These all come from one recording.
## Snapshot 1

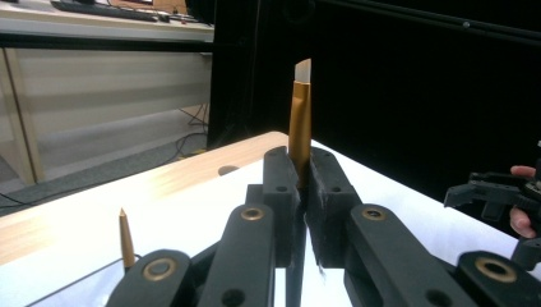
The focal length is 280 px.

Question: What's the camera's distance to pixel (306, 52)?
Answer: 4.8 ft

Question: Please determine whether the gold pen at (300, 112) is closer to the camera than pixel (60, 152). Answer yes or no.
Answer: yes

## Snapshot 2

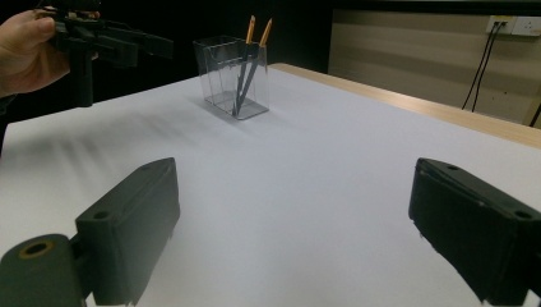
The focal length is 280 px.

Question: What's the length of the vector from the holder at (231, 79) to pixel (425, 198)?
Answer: 1.2 ft

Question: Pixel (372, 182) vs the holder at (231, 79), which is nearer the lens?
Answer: pixel (372, 182)

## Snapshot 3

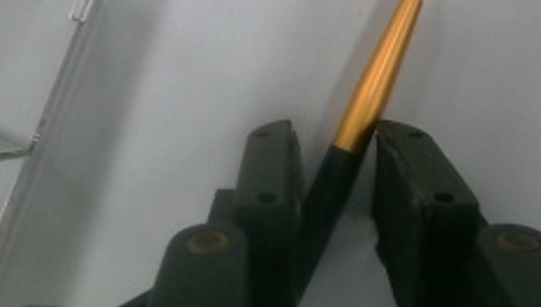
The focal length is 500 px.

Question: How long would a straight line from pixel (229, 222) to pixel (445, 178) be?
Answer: 0.1 ft

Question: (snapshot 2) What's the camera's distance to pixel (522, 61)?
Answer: 3.7 ft

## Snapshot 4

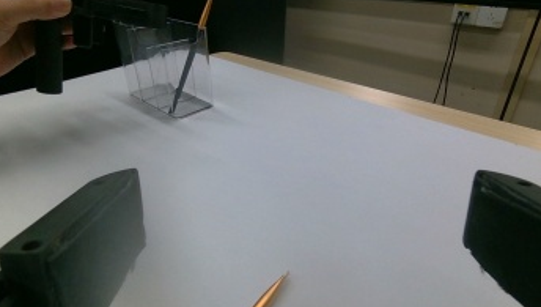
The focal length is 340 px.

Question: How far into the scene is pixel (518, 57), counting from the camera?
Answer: 4.1 ft

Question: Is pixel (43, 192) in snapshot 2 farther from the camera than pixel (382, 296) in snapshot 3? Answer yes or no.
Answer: yes

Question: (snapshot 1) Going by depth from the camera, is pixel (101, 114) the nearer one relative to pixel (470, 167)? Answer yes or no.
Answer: no

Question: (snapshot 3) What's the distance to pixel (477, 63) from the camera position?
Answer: 0.4 ft

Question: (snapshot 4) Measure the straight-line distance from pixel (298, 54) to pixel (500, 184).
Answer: 6.1 ft

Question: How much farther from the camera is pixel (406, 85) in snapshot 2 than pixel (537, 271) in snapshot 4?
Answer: 4.7 ft

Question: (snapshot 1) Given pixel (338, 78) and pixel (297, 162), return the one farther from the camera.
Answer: pixel (338, 78)

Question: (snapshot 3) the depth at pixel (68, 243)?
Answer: 0.4 ft

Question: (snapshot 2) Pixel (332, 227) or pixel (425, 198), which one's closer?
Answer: pixel (425, 198)

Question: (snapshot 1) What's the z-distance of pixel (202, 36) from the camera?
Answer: 5.4 ft

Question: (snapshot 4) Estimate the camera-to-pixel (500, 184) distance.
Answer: 0.3 ft

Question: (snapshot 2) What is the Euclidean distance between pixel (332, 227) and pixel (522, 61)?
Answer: 4.5 ft

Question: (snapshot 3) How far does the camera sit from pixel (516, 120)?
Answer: 0.4 ft

